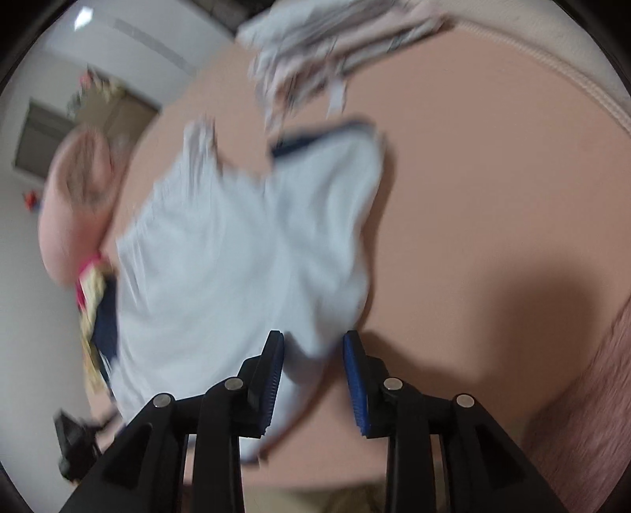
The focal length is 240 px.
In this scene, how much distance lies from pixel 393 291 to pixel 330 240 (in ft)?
0.156

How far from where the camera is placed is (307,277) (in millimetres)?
141

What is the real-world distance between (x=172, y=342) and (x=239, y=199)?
0.176 meters

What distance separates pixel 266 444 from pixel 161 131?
35.49 inches

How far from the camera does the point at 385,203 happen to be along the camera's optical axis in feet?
0.477

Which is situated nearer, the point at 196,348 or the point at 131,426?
the point at 131,426

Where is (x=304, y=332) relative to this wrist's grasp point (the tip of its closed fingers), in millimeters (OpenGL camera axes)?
(-6, 3, -1)

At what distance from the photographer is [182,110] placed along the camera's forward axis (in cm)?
54.2

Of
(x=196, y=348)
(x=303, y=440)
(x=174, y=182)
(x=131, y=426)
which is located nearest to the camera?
(x=131, y=426)

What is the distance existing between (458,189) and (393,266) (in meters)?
0.063

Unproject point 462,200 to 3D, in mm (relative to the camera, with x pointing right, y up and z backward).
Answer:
(88, 42, -118)

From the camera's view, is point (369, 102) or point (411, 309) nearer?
point (411, 309)

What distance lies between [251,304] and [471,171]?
0.589 ft

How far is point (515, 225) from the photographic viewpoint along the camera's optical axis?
0.321 feet

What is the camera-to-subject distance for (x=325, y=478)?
0.387 ft

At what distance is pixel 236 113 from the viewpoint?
301mm

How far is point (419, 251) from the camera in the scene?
127 mm

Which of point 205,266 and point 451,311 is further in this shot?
point 205,266

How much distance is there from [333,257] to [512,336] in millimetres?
112

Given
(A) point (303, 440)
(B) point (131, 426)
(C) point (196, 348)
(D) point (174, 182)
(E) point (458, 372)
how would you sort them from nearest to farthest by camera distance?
(B) point (131, 426) < (E) point (458, 372) < (A) point (303, 440) < (C) point (196, 348) < (D) point (174, 182)

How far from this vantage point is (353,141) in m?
0.147

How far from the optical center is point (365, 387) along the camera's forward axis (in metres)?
0.075

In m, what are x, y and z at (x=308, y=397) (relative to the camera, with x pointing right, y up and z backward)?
(-0.003, -0.076, -0.131)

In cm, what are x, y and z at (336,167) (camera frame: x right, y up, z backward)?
(1.6, 6.9, -15.0)

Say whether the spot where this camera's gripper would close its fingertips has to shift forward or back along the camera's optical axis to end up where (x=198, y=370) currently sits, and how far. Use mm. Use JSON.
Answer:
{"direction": "forward", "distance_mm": 68}

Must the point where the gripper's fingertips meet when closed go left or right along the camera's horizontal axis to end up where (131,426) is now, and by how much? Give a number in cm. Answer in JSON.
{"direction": "left", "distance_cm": 5.5}

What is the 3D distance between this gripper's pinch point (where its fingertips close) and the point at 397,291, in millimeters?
53
